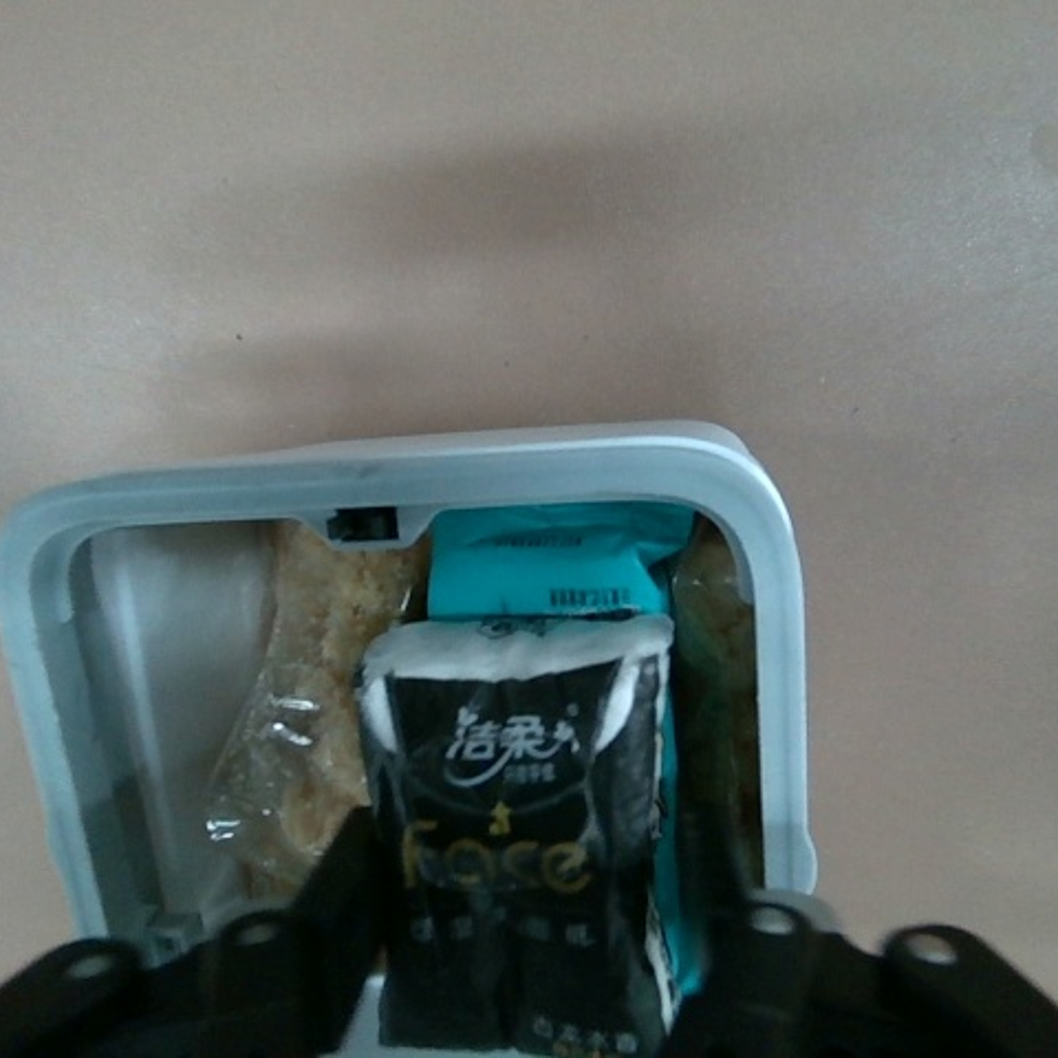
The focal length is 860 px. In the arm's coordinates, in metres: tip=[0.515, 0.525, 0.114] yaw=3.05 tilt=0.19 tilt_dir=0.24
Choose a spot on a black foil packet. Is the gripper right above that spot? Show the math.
Black foil packet: pixel (516, 849)
Going straight down, the gripper lands at: (535, 842)
Gap right in the picture ≈ 0.003 m
Gap up in the picture ≈ 0.013 m
Picture right, in the arm's axes = (cos(yaw), sin(yaw)) = (cos(3.05), sin(3.05)) = (-0.996, 0.091)
Picture up, in the arm's axes = (-sin(yaw), cos(yaw)) = (-0.091, -0.996)
Move = gap right · picture right + gap up · picture up = 0.003 · (-0.996, 0.091) + 0.013 · (-0.091, -0.996) = (-0.004, -0.013) m
New position = tip + move = (0.515, 0.525) + (-0.004, -0.013) = (0.511, 0.512) m
Length of the move = √((-0.004)² + (-0.013)²) = 0.014 m
Lined up (within 0.02 m)? 0.014 < 0.02, so yes
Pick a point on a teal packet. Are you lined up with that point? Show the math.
Teal packet: pixel (543, 574)
Going straight down, the gripper lands at: (535, 842)
Gap right in the picture ≈ 0.001 m
Gap up in the picture ≈ 0.051 m
Picture right, in the arm's axes = (cos(yaw), sin(yaw)) = (cos(3.05), sin(3.05)) = (-0.996, 0.091)
Picture up, in the arm's axes = (-sin(yaw), cos(yaw)) = (-0.091, -0.996)
Move = gap right · picture right + gap up · picture up = 0.001 · (-0.996, 0.091) + 0.051 · (-0.091, -0.996) = (-0.006, -0.051) m
New position = tip + move = (0.515, 0.525) + (-0.006, -0.051) = (0.509, 0.474) m
Length of the move = √((-0.006)² + (-0.051)²) = 0.051 m
Lined up (within 0.02 m)? 0.051 ≥ 0.02, so no
